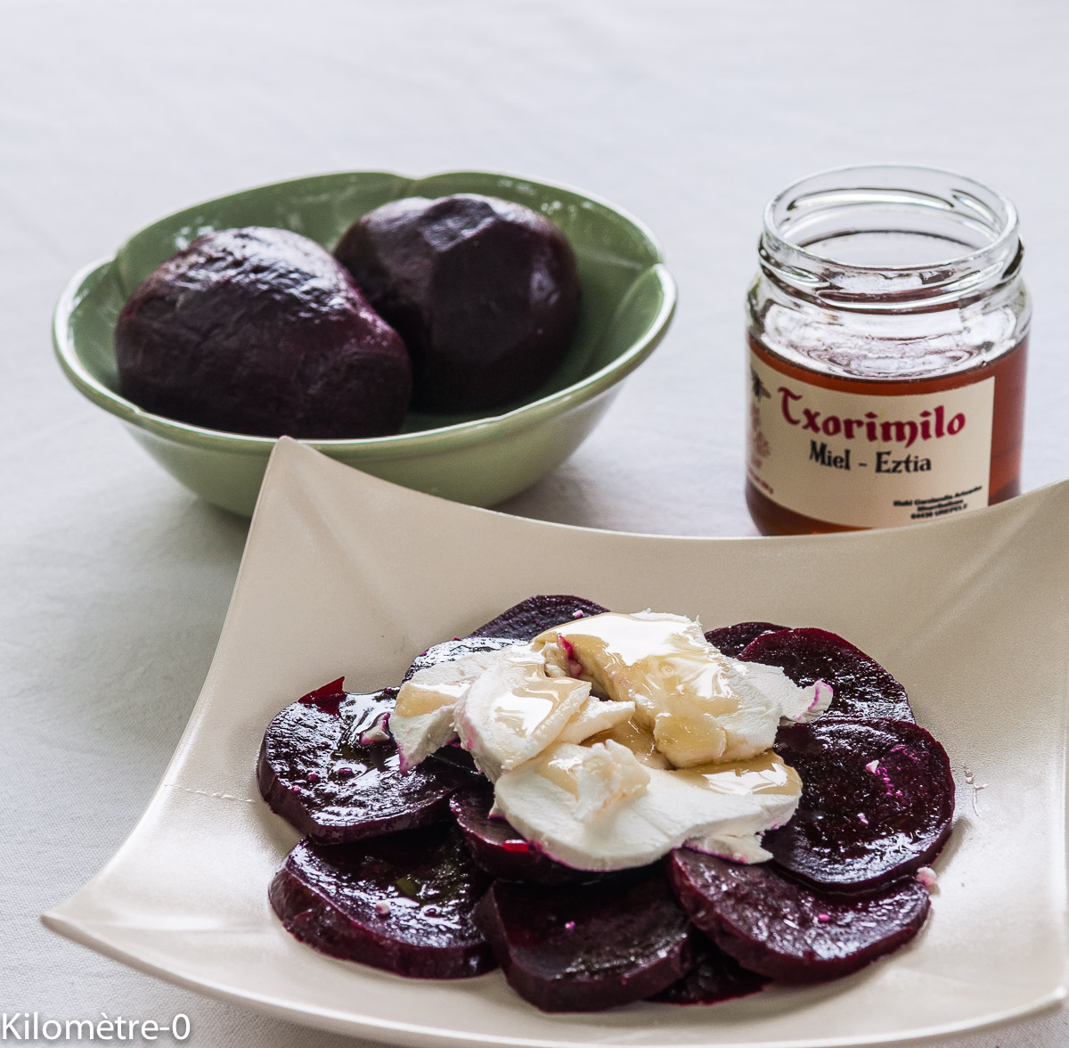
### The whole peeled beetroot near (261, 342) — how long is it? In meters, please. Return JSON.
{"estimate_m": 0.078}

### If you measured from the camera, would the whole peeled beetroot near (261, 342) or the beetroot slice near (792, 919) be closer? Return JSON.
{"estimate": "beetroot slice"}

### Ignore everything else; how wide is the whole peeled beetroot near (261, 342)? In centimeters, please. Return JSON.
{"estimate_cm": 5.4}

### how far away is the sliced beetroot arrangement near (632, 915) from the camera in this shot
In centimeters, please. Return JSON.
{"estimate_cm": 40.1}

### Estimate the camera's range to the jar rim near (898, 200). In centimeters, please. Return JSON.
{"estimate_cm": 55.6}

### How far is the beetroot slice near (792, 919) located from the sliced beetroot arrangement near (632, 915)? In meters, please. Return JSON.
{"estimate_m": 0.031}

